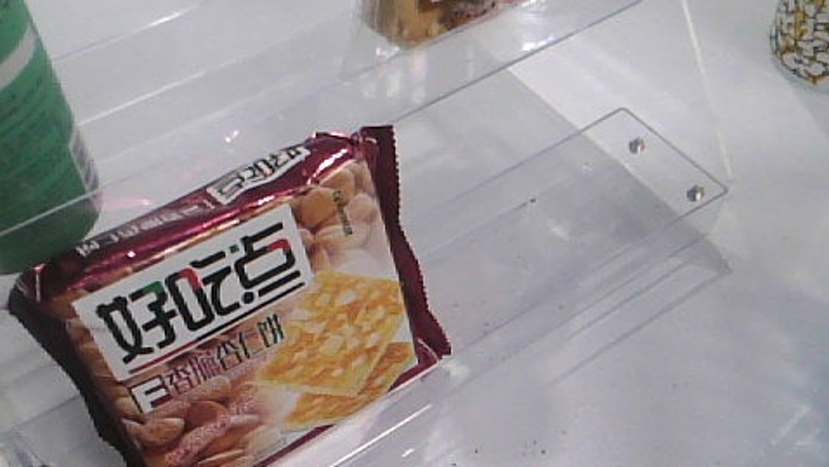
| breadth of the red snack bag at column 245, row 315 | 136 mm |
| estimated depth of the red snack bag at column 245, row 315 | 313 mm |
